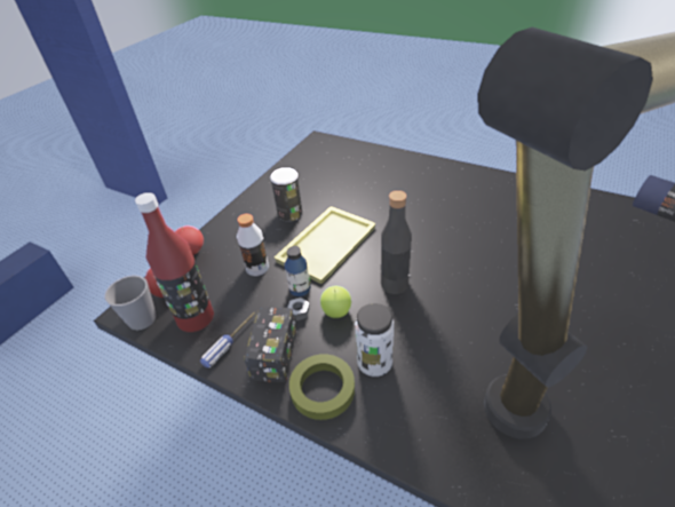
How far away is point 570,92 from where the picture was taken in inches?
10.72

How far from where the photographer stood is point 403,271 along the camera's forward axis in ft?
2.948

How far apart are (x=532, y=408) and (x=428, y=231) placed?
0.501 metres

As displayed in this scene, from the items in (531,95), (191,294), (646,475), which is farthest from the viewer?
(191,294)

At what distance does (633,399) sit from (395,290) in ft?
1.463

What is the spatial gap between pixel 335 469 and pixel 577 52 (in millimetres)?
1572

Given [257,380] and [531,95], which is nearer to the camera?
[531,95]

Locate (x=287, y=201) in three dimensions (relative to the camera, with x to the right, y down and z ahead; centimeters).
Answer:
(-12.3, -12.7, 109.5)

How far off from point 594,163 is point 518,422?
0.504 meters

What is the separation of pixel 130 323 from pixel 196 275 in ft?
0.609

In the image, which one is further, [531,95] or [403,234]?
[403,234]

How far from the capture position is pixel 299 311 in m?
0.892

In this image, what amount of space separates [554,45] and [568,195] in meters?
0.115

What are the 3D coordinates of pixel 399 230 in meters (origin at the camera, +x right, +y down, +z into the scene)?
(0.116, -0.043, 0.834)

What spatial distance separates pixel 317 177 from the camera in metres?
1.284

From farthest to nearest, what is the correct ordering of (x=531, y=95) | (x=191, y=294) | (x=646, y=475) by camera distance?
(x=191, y=294), (x=646, y=475), (x=531, y=95)

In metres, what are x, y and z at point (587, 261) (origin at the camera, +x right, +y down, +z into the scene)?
(0.546, 0.018, 0.975)

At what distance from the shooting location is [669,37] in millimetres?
342

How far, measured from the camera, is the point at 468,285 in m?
0.944

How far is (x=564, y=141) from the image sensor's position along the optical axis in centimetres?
28.2

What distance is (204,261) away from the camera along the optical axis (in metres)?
1.050

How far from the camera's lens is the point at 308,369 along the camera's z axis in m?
0.794
